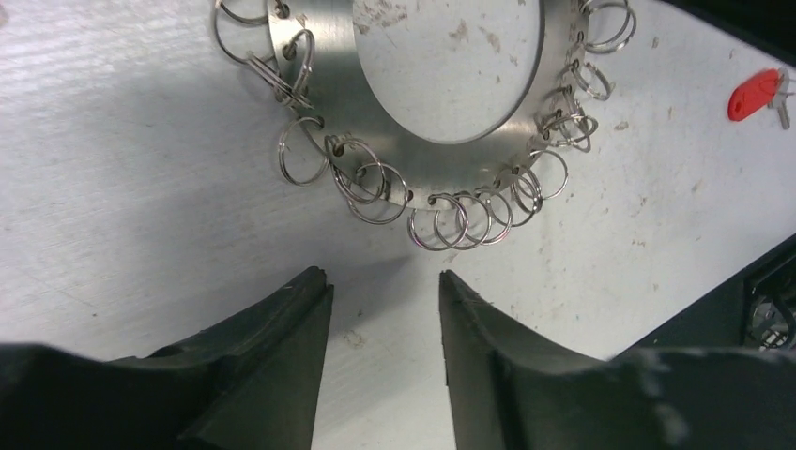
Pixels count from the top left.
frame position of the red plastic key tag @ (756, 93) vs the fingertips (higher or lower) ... higher
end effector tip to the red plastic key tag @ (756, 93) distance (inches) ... 11.3
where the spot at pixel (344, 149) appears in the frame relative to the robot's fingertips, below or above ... above
